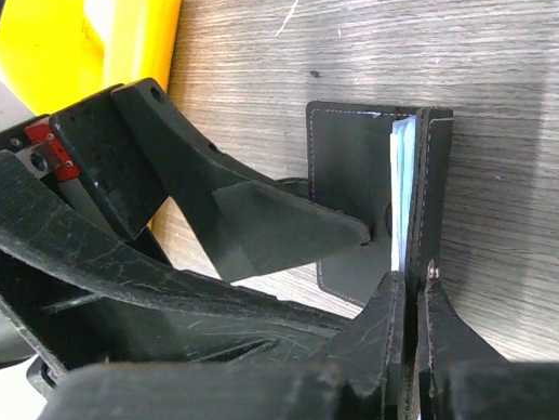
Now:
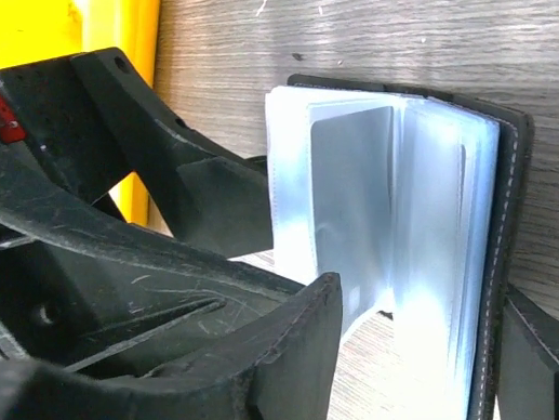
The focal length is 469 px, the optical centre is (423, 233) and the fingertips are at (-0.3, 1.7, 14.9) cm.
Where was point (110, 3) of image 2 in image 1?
[133, 27]
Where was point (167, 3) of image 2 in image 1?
[184, 23]
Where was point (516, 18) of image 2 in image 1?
[522, 44]
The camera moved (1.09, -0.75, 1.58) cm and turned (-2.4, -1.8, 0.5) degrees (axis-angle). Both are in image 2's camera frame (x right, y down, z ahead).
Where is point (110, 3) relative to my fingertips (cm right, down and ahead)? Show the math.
Match in image 1: (133, 27)
Lens distortion: small
With the camera's turn undone = (133, 27) rotated by (2.4, 1.8, -0.5) degrees = (146, 10)
Disparity in x = 146 - 110 = 36 px
Pixels from centre = 146 - 423 = -277 px
Depth = (focal length · move right - pixels from centre · move ahead) / disparity = (469 · 1.09 - (-277) · 1.58) / 36 = (511.21 - (-437.66)) / 36 = 948.87 / 36 = 26.4 cm
Right of the camera ≈ -17.8 cm
Down from the camera ≈ -13.1 cm
Offset = (right, down, depth) - fingertips = (-17.8, -13.1, 26.4) - (-0.3, 1.7, 14.9) = (-17.5, -14.8, 11.5) cm
Between the fingers? no
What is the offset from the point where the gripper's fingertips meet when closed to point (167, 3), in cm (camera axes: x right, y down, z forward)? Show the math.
Match in image 1: (184, 23)
Lens distortion: small
With the camera's turn undone = (184, 23) rotated by (2.4, 1.8, -0.5) degrees = (196, 5)
Disparity in x = 196 - 167 = 29 px
Pixels from centre = 196 - 423 = -227 px
Depth = (focal length · move right - pixels from centre · move ahead) / disparity = (469 · 1.09 - (-227) · 1.58) / 29 = (511.21 - (-358.66)) / 29 = 869.87 / 29 = 30.0 cm
Right of the camera ≈ -16.6 cm
Down from the camera ≈ -14.9 cm
Offset = (right, down, depth) - fingertips = (-16.6, -14.9, 30.0) - (-0.3, 1.7, 14.9) = (-16.3, -16.6, 15.1) cm
Between the fingers? no
